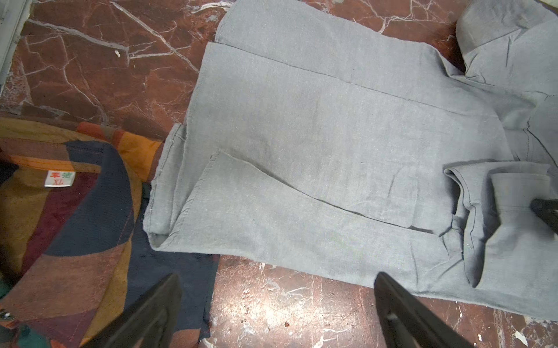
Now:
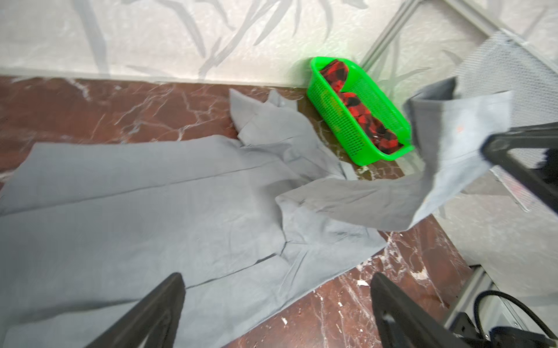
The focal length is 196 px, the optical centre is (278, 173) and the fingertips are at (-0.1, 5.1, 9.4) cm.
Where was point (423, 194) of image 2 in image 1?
out of view
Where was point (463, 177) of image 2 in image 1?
out of view
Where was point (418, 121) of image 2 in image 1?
out of view
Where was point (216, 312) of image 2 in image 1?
[353, 248]
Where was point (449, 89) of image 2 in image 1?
out of view
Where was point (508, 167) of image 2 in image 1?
out of view
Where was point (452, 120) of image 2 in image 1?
out of view
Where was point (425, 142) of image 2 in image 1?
out of view
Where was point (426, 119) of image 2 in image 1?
out of view
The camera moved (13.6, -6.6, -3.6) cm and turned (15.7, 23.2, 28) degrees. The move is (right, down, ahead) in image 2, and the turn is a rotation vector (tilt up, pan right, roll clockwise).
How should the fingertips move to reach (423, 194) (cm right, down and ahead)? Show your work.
Match in image 1: out of view, so can't triangulate
Estimated depth ≈ 18.4 cm
Right of the camera ≈ 13.7 cm
Down from the camera ≈ 1.8 cm
From the fingertips = (right, down, depth) - fingertips = (13.7, 1.8, 18.4) - (-0.1, 5.1, 9.4) = (13.8, -3.3, 9.0) cm
Would the fingertips close on that exact spot? no
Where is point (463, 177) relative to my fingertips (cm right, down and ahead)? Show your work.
Match in image 1: out of view, so can't triangulate
Estimated depth ≈ 17.3 cm
Right of the camera ≈ 16.5 cm
Down from the camera ≈ 0.3 cm
From the fingertips = (right, down, depth) - fingertips = (16.5, 0.3, 17.3) - (-0.1, 5.1, 9.4) = (16.6, -4.8, 7.9) cm
Would the fingertips close on that exact spot? no
